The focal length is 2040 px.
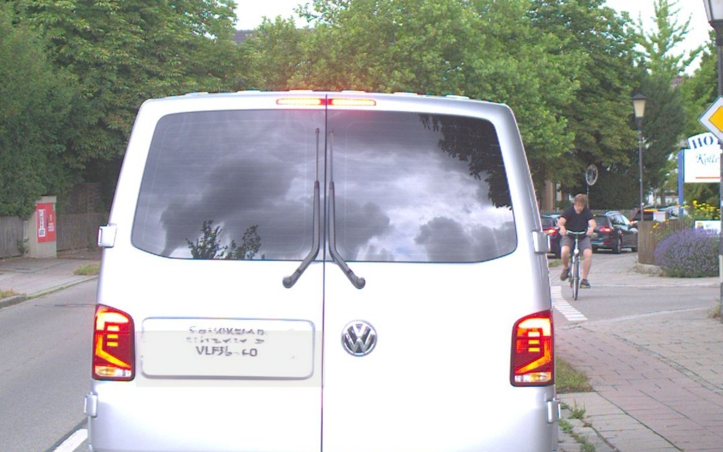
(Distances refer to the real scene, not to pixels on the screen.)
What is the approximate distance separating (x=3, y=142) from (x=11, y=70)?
3.42 metres

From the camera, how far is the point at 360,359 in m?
7.53

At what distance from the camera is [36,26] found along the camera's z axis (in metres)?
49.6

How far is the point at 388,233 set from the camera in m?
7.57

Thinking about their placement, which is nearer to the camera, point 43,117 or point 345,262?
point 345,262

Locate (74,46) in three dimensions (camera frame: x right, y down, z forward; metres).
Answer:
(-7.27, -4.53, 51.62)

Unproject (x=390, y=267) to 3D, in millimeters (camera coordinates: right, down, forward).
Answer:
(109, 153, 7618)

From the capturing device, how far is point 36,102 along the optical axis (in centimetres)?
4190

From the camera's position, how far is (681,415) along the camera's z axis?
14759 mm

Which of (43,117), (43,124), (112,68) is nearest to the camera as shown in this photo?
(43,117)

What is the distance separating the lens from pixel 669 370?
1816 cm

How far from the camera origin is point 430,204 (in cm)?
758

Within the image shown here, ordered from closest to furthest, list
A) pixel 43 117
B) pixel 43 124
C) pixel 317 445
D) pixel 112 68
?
1. pixel 317 445
2. pixel 43 117
3. pixel 43 124
4. pixel 112 68

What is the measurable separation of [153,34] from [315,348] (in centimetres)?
4632

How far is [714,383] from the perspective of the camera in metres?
17.0

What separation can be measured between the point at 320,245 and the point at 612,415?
780 centimetres

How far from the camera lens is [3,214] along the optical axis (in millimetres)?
46476

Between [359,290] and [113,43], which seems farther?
[113,43]

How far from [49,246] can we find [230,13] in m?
10.8

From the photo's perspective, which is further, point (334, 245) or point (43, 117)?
point (43, 117)

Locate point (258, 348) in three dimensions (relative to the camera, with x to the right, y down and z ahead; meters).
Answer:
(-0.39, 0.46, 7.68)

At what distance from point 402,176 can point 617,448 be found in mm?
6036

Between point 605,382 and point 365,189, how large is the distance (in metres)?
9.88
